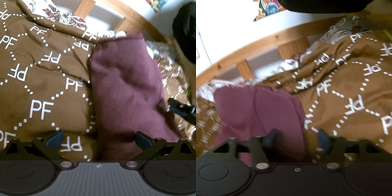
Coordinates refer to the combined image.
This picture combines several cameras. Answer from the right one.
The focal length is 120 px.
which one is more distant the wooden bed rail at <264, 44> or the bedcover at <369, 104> the wooden bed rail
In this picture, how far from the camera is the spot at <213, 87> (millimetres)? around 469 mm
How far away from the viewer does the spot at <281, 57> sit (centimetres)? around 45.9 cm
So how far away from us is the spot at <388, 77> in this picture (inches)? around 5.9 in
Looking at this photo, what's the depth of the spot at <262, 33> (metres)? around 0.458 m
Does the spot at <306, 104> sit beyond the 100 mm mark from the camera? yep
